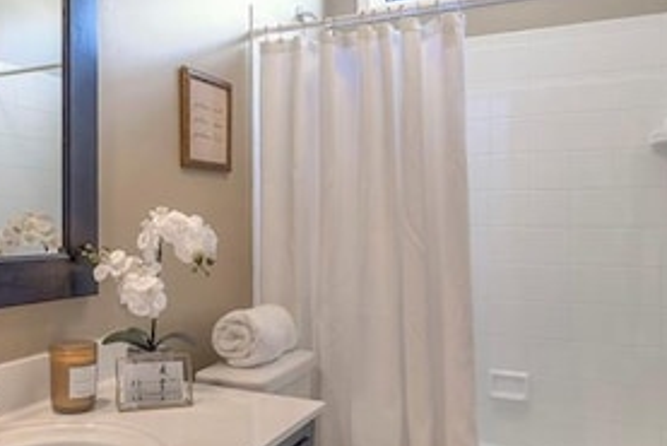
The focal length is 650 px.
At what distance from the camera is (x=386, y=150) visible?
2.09 m

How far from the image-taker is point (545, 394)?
2742 millimetres

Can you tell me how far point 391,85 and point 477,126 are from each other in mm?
850

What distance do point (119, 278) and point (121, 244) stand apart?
19 centimetres

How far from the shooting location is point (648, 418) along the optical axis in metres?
2.63

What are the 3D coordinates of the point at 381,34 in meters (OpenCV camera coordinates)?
(0.13, -0.59, 2.10)

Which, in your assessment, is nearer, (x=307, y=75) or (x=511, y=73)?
(x=307, y=75)

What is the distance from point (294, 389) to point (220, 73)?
101cm

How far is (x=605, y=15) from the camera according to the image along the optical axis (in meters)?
2.70

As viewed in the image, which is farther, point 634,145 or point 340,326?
point 634,145

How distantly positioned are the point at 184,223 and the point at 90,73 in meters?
0.42

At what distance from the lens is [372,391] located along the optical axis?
2.08 m

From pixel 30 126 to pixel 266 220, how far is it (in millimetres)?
998

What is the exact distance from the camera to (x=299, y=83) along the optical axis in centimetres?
217

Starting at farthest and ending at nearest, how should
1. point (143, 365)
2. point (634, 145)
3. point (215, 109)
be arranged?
point (634, 145)
point (215, 109)
point (143, 365)

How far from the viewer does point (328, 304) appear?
2.12m

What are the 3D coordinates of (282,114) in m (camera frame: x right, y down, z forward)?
(-0.19, -0.36, 2.19)

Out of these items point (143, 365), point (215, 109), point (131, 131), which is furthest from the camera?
point (215, 109)

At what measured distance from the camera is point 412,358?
80.2 inches

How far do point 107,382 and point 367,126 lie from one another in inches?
44.7

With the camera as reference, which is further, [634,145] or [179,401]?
[634,145]

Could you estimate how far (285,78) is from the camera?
2.19 m

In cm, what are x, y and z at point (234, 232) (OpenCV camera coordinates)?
(-34, 3, 213)
